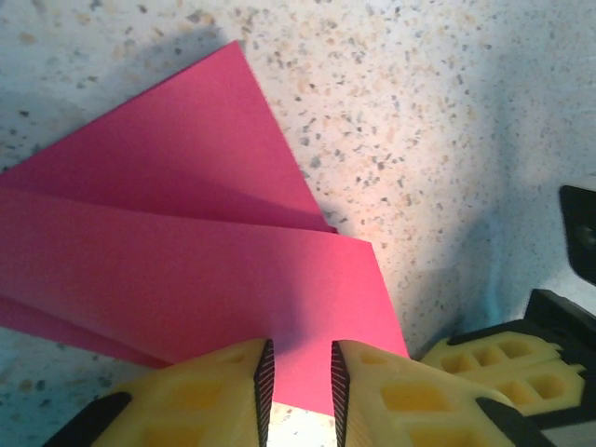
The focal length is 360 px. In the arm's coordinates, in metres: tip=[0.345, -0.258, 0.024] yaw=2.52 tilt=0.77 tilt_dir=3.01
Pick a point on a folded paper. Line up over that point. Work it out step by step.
Folded paper: pixel (187, 251)
Spot straight below the gripper: (284, 345)
Offset right in the image: about -0.026 m
Offset up in the image: about 0.029 m
Image right, in the arm's axes = (cos(yaw), sin(yaw)) = (cos(2.52), sin(2.52)) = (-0.813, 0.582)
Image up, in the arm's axes = (-sin(yaw), cos(yaw)) = (-0.582, -0.813)
Move = offset right * image right + offset up * image up = -0.026 * (-0.813, 0.582) + 0.029 * (-0.582, -0.813) = (0.004, -0.039) m
New position = tip + move = (0.345, -0.258) + (0.004, -0.039) = (0.349, -0.297) m
Length of the move = sqrt(0.004^2 + (-0.039)^2) = 0.039 m
Lined up to begin with (within 0.02 m)? 0.039 >= 0.02, so no
